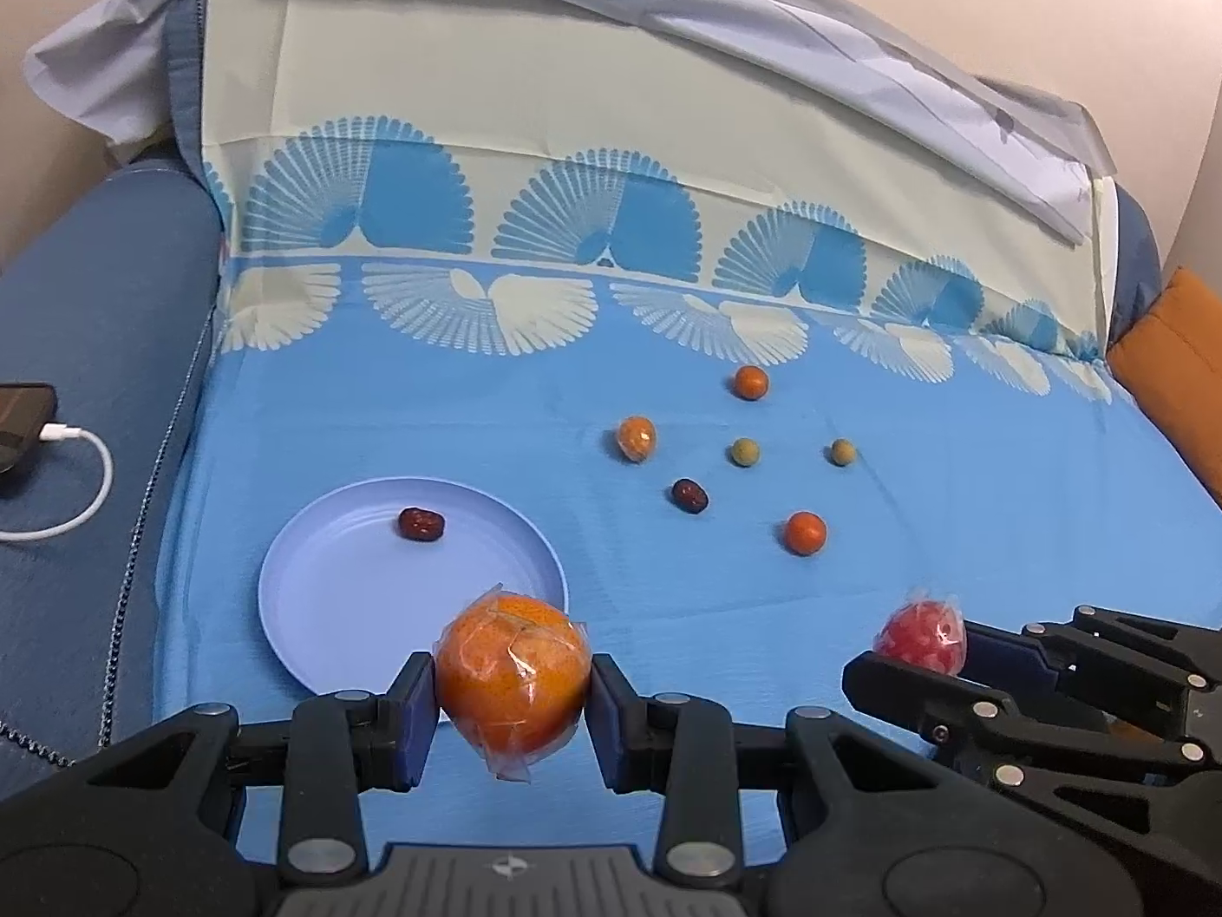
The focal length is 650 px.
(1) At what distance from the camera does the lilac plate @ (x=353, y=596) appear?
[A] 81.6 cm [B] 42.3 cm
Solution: B
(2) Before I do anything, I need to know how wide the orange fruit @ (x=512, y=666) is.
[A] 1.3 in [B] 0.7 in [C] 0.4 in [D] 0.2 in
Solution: A
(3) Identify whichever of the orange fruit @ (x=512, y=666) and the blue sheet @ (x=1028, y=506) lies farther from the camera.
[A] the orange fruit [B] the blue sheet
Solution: B
